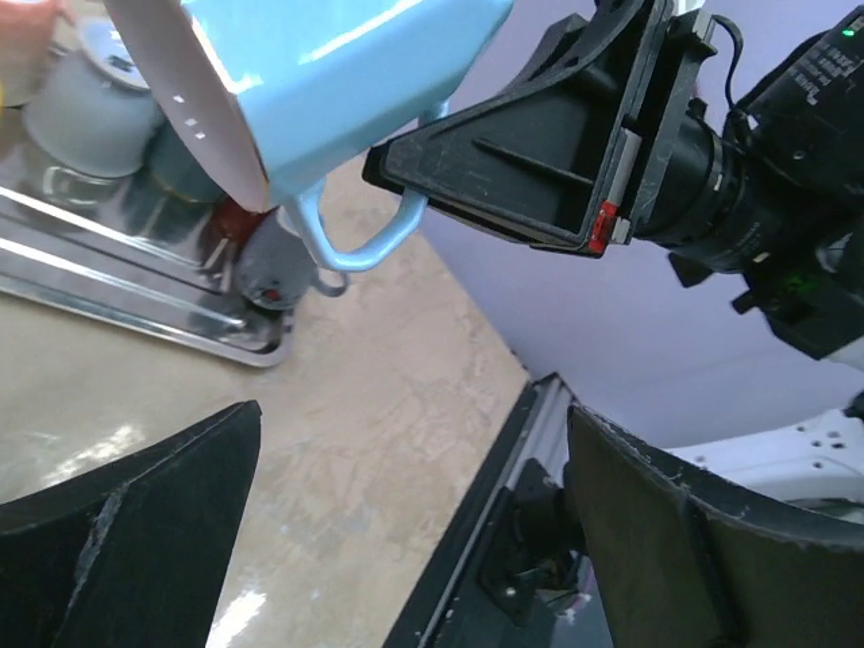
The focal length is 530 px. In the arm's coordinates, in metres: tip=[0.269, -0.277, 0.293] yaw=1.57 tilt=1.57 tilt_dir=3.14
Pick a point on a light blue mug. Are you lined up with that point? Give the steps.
Light blue mug: at (274, 88)
Going straight down, the gripper lands at: (109, 610)
Gap right in the picture: about -0.071 m, ignoring height (the point only appears right of the landing spot because of the viewpoint)
Gap up in the picture: about 0.043 m
Picture right, in the arm's axes = (cos(yaw), sin(yaw)) = (cos(1.57), sin(1.57)) = (0.001, 1.000)
Picture up, in the arm's axes = (-sin(yaw), cos(yaw)) = (-1.000, 0.001)
Move = gap right * picture right + gap up * picture up = -0.071 * (0.001, 1.000) + 0.043 * (-1.000, 0.001) = (-0.043, -0.071) m
Target = tip + move = (0.269, -0.277) + (-0.043, -0.071) = (0.226, -0.348) m
Distance to move = sqrt((-0.043)^2 + (-0.071)^2) = 0.083 m
Lined up (within 0.02 m)? 0.083 >= 0.02, so no
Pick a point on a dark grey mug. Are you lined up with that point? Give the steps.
Dark grey mug: at (277, 270)
Going straight down, the gripper lands at: (109, 610)
Gap right in the picture: about 0.020 m
Gap up in the picture: about 0.259 m
Picture right, in the arm's axes = (cos(yaw), sin(yaw)) = (cos(1.57), sin(1.57)) = (0.001, 1.000)
Picture up, in the arm's axes = (-sin(yaw), cos(yaw)) = (-1.000, 0.001)
Move = gap right * picture right + gap up * picture up = 0.020 * (0.001, 1.000) + 0.259 * (-1.000, 0.001) = (-0.259, 0.020) m
Target = tip + move = (0.269, -0.277) + (-0.259, 0.020) = (0.010, -0.257) m
Distance to move = sqrt((-0.259)^2 + 0.020^2) = 0.260 m
Lined up (within 0.02 m)? 0.260 >= 0.02, so no
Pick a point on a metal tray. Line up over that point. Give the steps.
Metal tray: at (137, 259)
Going straight down, the gripper lands at: (109, 610)
Gap right in the picture: about -0.076 m, ignoring height (the point only appears right of the landing spot because of the viewpoint)
Gap up in the picture: about 0.245 m
Picture right, in the arm's axes = (cos(yaw), sin(yaw)) = (cos(1.57), sin(1.57)) = (0.001, 1.000)
Picture up, in the arm's axes = (-sin(yaw), cos(yaw)) = (-1.000, 0.001)
Move = gap right * picture right + gap up * picture up = -0.076 * (0.001, 1.000) + 0.245 * (-1.000, 0.001) = (-0.245, -0.076) m
Target = tip + move = (0.269, -0.277) + (-0.245, -0.076) = (0.024, -0.353) m
Distance to move = sqrt((-0.245)^2 + (-0.076)^2) = 0.257 m
Lined up already (within 0.02 m)? 0.257 >= 0.02, so no
